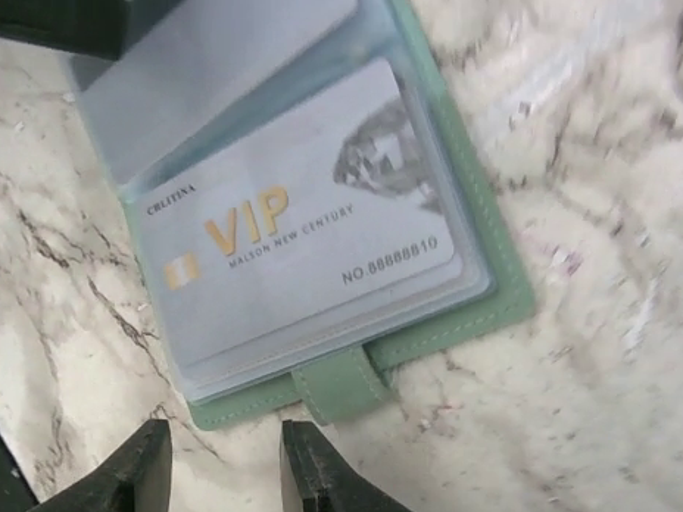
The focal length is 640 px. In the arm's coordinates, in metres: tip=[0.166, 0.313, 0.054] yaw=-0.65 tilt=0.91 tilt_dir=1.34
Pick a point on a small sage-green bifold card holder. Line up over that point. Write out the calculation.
Small sage-green bifold card holder: pixel (331, 264)
Spot straight below the gripper: (301, 405)
Error right in the image ≈ 0.015 m
Error up in the image ≈ 0.040 m
Image right, in the arm's axes = (cos(yaw), sin(yaw)) = (cos(-0.65), sin(-0.65)) = (0.796, -0.605)
Image up, in the arm's axes = (-sin(yaw), cos(yaw)) = (0.605, 0.796)
Move = error right × image right + error up × image up = 0.015 × (0.796, -0.605) + 0.040 × (0.605, 0.796) = (0.036, 0.023) m
New position = tip + move = (0.166, 0.313) + (0.036, 0.023) = (0.202, 0.336) m
Distance to move = √(0.036² + 0.023²) = 0.043 m
Lined up before moving (within 0.02 m)? 0.043 ≥ 0.02, so no
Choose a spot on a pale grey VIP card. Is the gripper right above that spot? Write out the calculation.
Pale grey VIP card: pixel (292, 230)
Spot straight below the gripper: (301, 405)
Error right in the image ≈ 0.003 m
Error up in the image ≈ 0.049 m
Image right, in the arm's axes = (cos(yaw), sin(yaw)) = (cos(-0.65), sin(-0.65)) = (0.796, -0.605)
Image up, in the arm's axes = (-sin(yaw), cos(yaw)) = (0.605, 0.796)
Move = error right × image right + error up × image up = 0.003 × (0.796, -0.605) + 0.049 × (0.605, 0.796) = (0.032, 0.037) m
New position = tip + move = (0.166, 0.313) + (0.032, 0.037) = (0.198, 0.350) m
Distance to move = √(0.032² + 0.037²) = 0.049 m
Lined up (within 0.02 m)? 0.049 ≥ 0.02, so no
